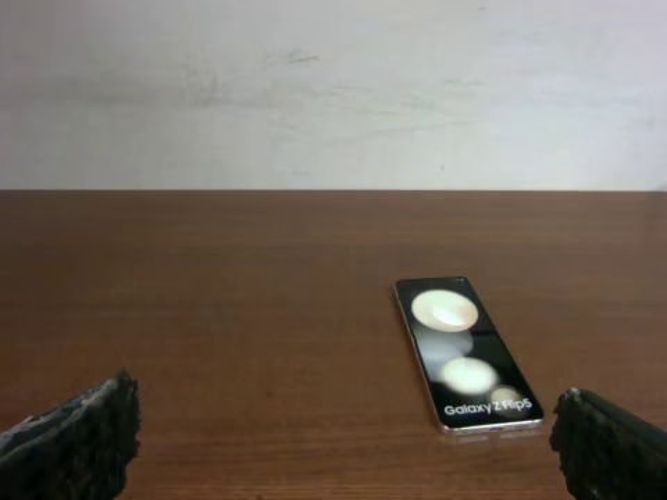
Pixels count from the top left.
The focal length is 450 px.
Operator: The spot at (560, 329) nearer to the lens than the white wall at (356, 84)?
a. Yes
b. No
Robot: a
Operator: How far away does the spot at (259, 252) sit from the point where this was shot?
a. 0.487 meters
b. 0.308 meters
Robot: a
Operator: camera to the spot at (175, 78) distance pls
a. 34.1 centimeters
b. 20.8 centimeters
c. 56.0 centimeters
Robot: c
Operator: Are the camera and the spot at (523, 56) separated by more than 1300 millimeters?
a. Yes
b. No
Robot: b
